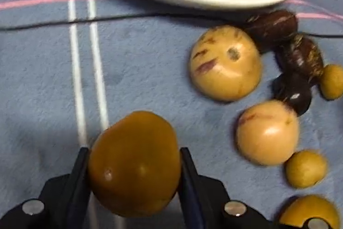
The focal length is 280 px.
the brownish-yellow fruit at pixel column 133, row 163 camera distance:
9.2 cm.
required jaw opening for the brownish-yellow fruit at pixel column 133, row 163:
3.4 cm.
